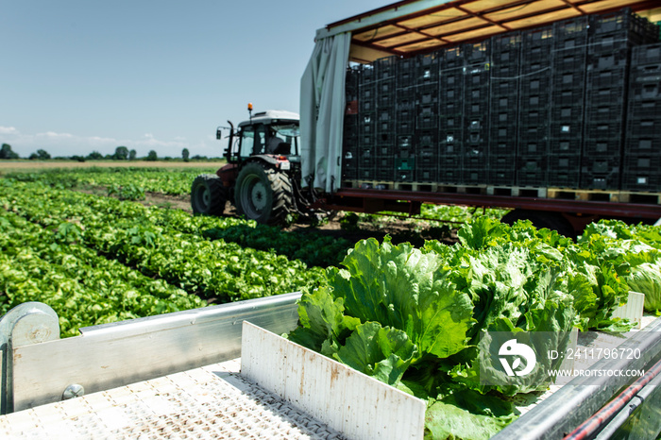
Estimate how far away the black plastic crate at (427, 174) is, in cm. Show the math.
Edges: (413, 171), (438, 171)
Real size ≈ 41.7 cm
Size in the image = 438 - 413 = 25 px
Focal length ≈ 460 px
Distance = focal length × real size / size in the image = 460 × 41.7 / 25 = 767.3 cm
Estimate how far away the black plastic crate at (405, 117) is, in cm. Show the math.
Edges: (393, 115), (415, 115)
Real size ≈ 38.3 cm
Size in the image = 415 - 393 = 22 px
Distance = focal length × real size / size in the image = 460 × 38.3 / 22 = 800.8 cm
